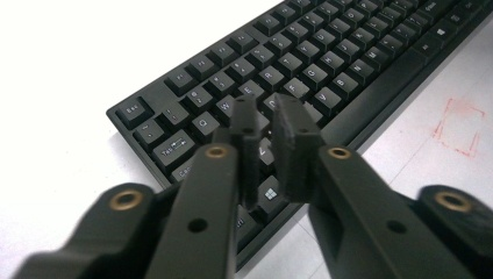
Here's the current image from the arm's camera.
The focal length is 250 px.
Q1. In the image, to move the keyboard at pixel x=343, y=54 to the space bar, is the direction down or up?
A1. down

Q2. Measured against the space bar, does the Shift key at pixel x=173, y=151 sit left or right in the frame?
A2. left

Q3. Where the Shift key at pixel x=173, y=151 currently is, that's where the keyboard at pixel x=343, y=54 should go; what's the move in the camera's left/right, up/down and forward/back directions? [cm]
A3. 11.3 cm to the left; 7.0 cm down; 3.8 cm back

Q4. Does the Shift key measure more than 3.1 cm in width? Return a boolean.
A4. false

